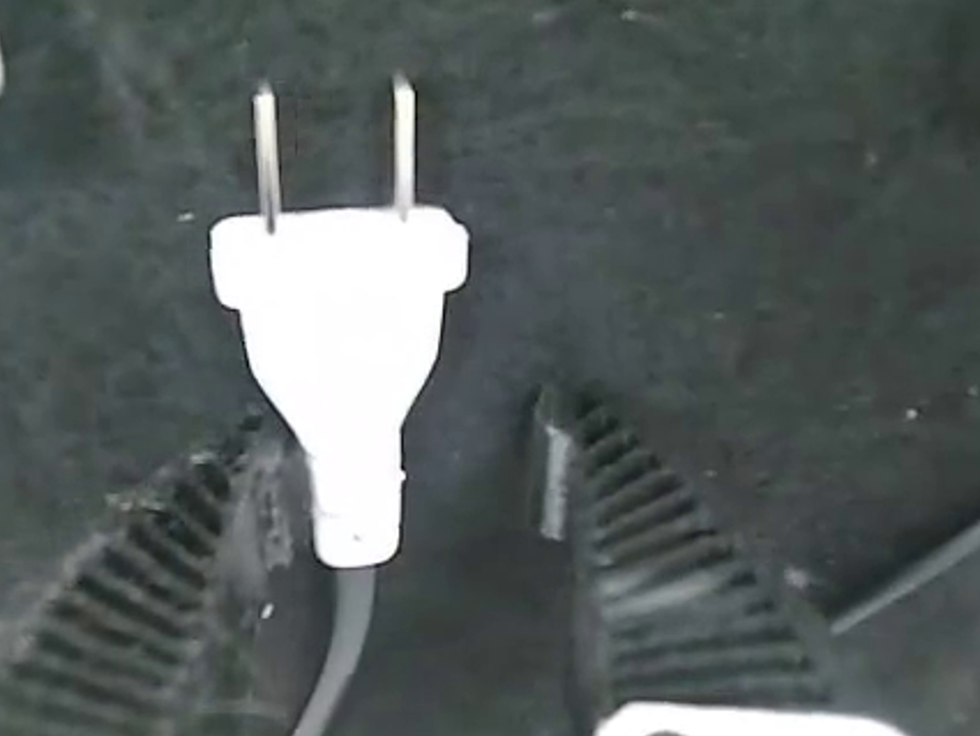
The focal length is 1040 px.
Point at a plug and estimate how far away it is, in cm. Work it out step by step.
Pixel: (344, 308)
Edge pixels: (248, 354), (465, 270)
Size in the image = √((465 − 248)² + (354 − 270)²) = 233 px
Real size ≈ 2.3 cm
Depth = focal length × real size ÷ size in the image = 1040 × 2.3 ÷ 233 = 10.3 cm
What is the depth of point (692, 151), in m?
0.10
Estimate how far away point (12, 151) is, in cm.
10.2
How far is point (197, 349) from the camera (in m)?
0.11
